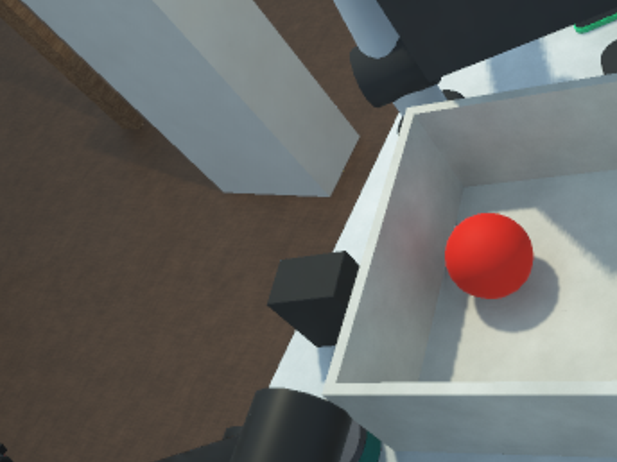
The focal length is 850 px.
quick q: the surface at (578, 376) farther from cam than the surface at (386, 113)? Return a boolean.
Answer: False
quick q: the surface at (364, 108) farther from cam than the surface at (408, 22)? Return a boolean.
Answer: True
quick q: the surface at (483, 387) farther from cam than the surface at (488, 203)? Return a boolean.
Answer: False
How far are the surface at (259, 287) and the surface at (483, 387) from each other? In centimetres, please.
Answer: 182.2 cm
If I'm looking through this camera, how far away is the surface at (259, 287)? In centimetres, please.
Answer: 240.0 cm
Tell me how far it is between the surface at (578, 376) and the surface at (364, 108). In centimetres, please.
Answer: 198.5 cm
distance from the surface at (488, 203) to the surface at (386, 113)? In centimetres, please.
Answer: 171.4 cm
